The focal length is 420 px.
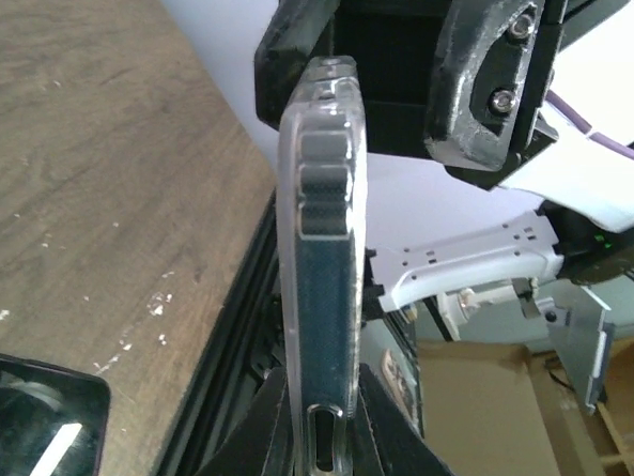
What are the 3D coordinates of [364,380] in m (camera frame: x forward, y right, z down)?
(0.081, 0.009, 0.027)

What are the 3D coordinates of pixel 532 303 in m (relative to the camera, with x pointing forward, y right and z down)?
(0.891, 0.463, 0.140)

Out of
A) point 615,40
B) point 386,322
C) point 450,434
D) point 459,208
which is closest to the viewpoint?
point 615,40

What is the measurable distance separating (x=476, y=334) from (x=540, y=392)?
2.181 feet

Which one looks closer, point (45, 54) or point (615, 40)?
point (45, 54)

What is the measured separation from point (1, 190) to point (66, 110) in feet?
0.36

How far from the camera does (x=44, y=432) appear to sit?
25.5 centimetres

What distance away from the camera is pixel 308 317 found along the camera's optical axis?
62 millimetres

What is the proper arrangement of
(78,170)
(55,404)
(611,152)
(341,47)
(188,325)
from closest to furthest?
(341,47)
(55,404)
(611,152)
(78,170)
(188,325)

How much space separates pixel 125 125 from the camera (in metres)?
0.43

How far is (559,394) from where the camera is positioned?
10.826 ft

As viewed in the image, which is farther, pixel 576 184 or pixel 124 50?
pixel 124 50

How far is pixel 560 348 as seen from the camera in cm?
90.7

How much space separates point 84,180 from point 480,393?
11.759 ft

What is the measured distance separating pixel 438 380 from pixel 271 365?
3.36m

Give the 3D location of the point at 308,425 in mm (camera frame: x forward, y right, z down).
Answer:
(72, -1, 32)

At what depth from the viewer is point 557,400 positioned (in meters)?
3.28

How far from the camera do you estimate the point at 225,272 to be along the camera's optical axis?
495mm

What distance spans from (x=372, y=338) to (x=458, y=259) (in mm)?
423

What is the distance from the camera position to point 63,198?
33.8 cm

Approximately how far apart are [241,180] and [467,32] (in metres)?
0.53

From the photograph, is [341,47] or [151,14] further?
[151,14]

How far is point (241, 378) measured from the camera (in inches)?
17.60
